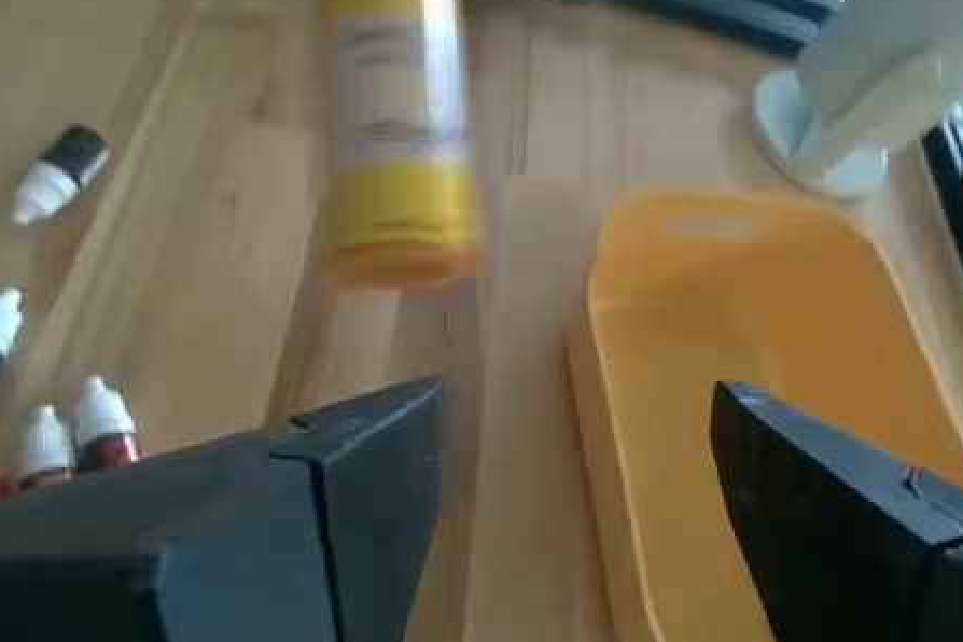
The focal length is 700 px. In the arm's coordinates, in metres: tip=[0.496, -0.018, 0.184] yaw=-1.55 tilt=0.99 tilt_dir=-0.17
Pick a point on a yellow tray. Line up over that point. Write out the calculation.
Yellow tray: pixel (742, 294)
Going straight down, the gripper lands at: (410, 609)
Offset right in the picture: about 0.154 m
Offset up in the picture: about 0.156 m
Picture right, in the arm's axes = (cos(yaw), sin(yaw)) = (cos(-1.55), sin(-1.55)) = (0.021, -1.000)
Picture up, in the arm's axes = (-sin(yaw), cos(yaw)) = (1.000, 0.021)
Move = offset right * picture right + offset up * picture up = 0.154 * (0.021, -1.000) + 0.156 * (1.000, 0.021) = (0.159, -0.151) m
Goal = tip + move = (0.496, -0.018) + (0.159, -0.151) = (0.655, -0.169) m
Distance to move = sqrt(0.159^2 + (-0.151)^2) = 0.219 m
Already lined up (within 0.02 m)? 0.219 >= 0.02, so no
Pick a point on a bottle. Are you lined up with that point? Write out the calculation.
Bottle: pixel (403, 222)
Going straight down, the gripper lands at: (410, 609)
Offset right in the picture: about -0.031 m
Offset up in the picture: about 0.049 m
Picture right, in the arm's axes = (cos(yaw), sin(yaw)) = (cos(-1.55), sin(-1.55)) = (0.021, -1.000)
Picture up, in the arm's axes = (-sin(yaw), cos(yaw)) = (1.000, 0.021)
Move = offset right * picture right + offset up * picture up = -0.031 * (0.021, -1.000) + 0.049 * (1.000, 0.021) = (0.048, 0.032) m
Goal = tip + move = (0.496, -0.018) + (0.048, 0.032) = (0.544, 0.014) m
Distance to move = sqrt(0.048^2 + 0.032^2) = 0.058 m
Lined up (within 0.02 m)? 0.058 >= 0.02, so no
